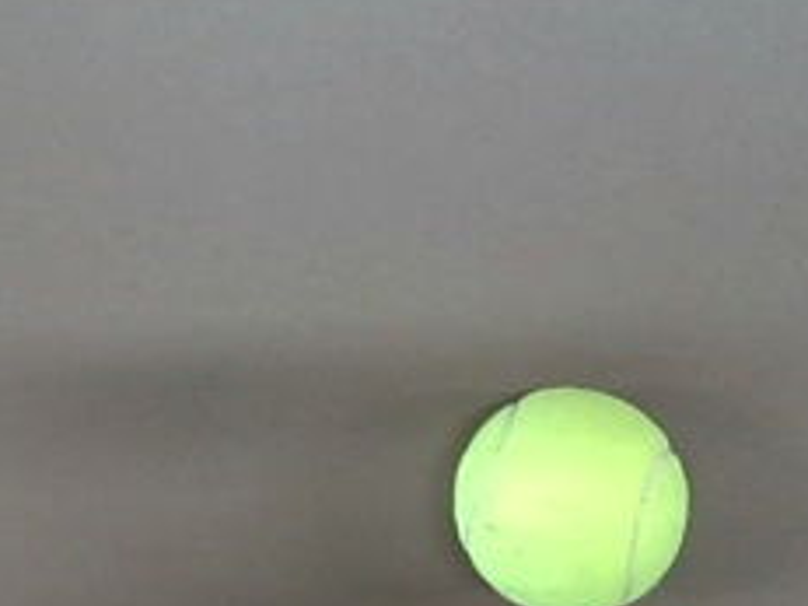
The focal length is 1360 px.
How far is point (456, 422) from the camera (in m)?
0.420
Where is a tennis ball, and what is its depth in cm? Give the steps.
Position in the image: (571, 502)
Opposite edges: (452, 504), (687, 504)
Size in the image = 687 - 452 = 235 px
Actual size ~ 6.5 cm
Distance = focal length * actual size / size in the image = 1360 * 6.5 / 235 = 37.6 cm
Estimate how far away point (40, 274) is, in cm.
41.6
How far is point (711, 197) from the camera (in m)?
0.399
